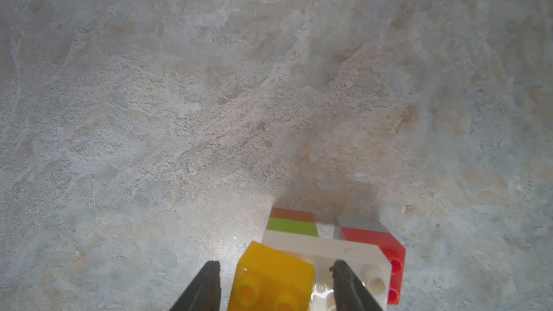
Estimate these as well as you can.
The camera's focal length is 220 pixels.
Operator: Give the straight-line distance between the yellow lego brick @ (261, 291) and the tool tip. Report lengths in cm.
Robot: roughly 2.3 centimetres
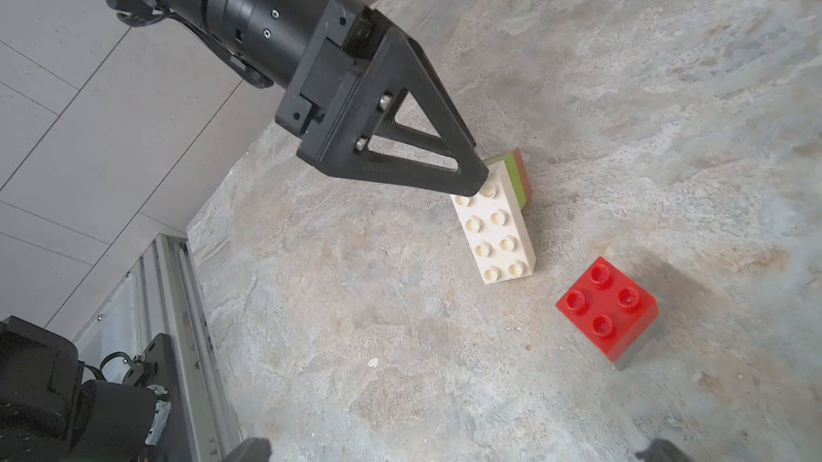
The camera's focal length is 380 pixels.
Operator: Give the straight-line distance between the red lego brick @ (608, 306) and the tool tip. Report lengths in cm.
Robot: roughly 10.9 centimetres
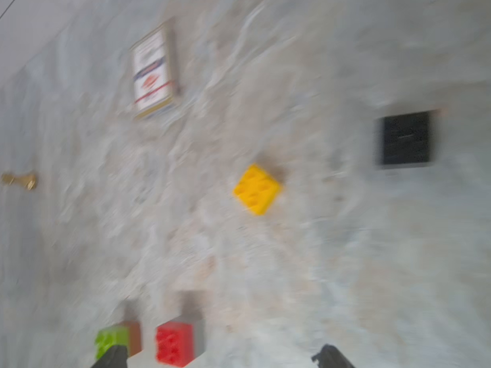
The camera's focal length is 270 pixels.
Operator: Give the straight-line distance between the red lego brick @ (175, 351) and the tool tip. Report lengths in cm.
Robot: roughly 18.8 centimetres
